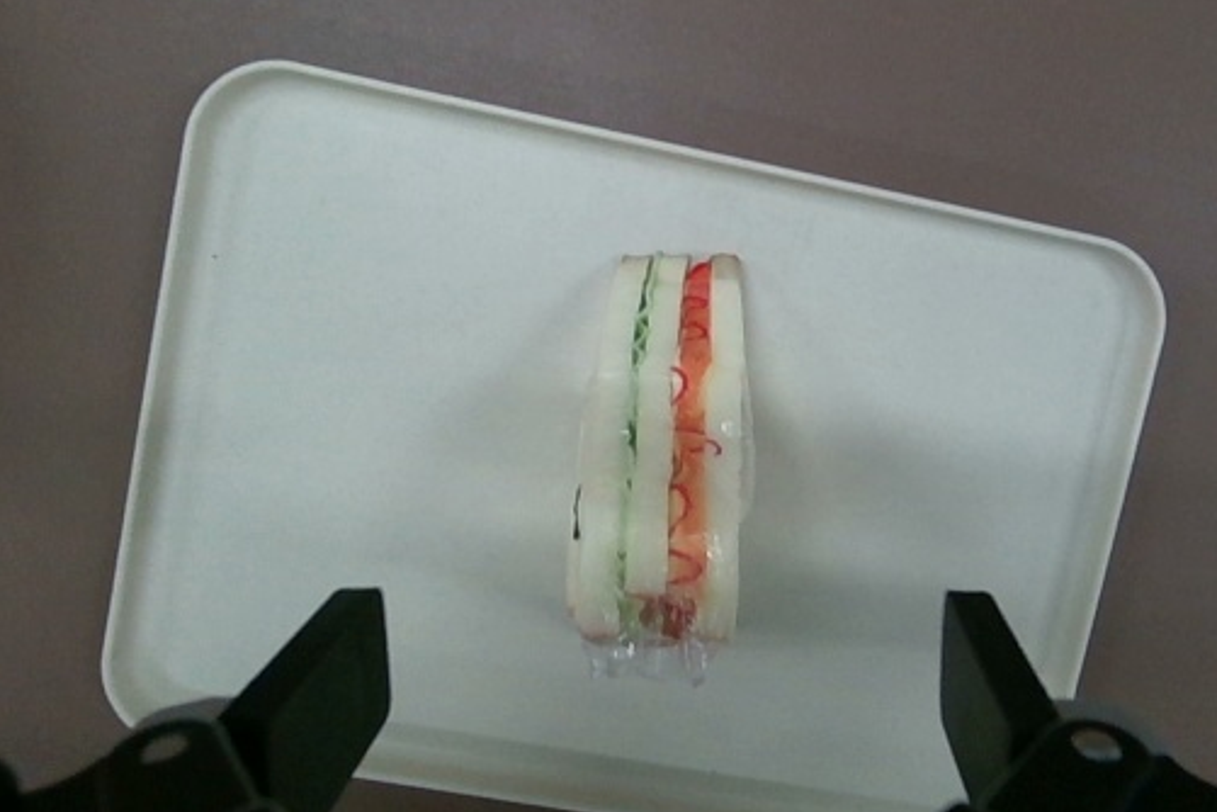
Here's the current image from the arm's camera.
Input: which way does the tray at (929, 314) move in the image to get to the sandwich, up or down?
Output: down
Input: Toward which side of the frame must the tray at (929, 314) be moved to get to the sandwich? Say left or right.
Output: left
Input: Is the tray at (929, 314) too wide for fingers limited to a 50 cm opening?
Output: no
